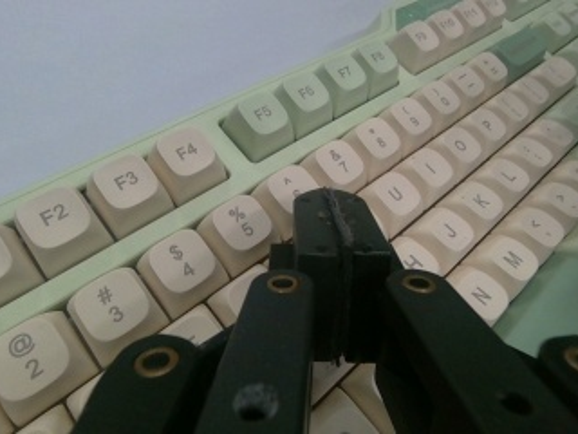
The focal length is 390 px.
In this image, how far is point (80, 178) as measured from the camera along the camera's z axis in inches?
4.01

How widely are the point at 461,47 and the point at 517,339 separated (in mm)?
132

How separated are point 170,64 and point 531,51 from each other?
6.58 inches

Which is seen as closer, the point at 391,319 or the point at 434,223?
the point at 391,319

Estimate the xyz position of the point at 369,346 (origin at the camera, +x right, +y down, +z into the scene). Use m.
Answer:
(0.016, 0.026, 0.079)

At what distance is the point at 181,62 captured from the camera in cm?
18.9

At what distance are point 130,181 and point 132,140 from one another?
0.209 feet

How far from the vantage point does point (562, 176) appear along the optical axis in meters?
0.146

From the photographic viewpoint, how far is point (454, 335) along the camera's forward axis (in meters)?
0.058

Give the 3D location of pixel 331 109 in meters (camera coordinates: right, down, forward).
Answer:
(0.015, -0.038, 0.138)

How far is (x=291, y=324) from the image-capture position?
6.0 centimetres

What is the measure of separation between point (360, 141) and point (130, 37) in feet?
0.447

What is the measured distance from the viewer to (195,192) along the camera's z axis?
114 millimetres

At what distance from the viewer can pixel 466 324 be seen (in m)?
0.060

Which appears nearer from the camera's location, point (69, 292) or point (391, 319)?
point (391, 319)

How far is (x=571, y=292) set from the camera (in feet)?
0.394

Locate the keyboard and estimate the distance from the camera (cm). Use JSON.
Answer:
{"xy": [127, 194], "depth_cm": 10.2}

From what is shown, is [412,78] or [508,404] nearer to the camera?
[508,404]
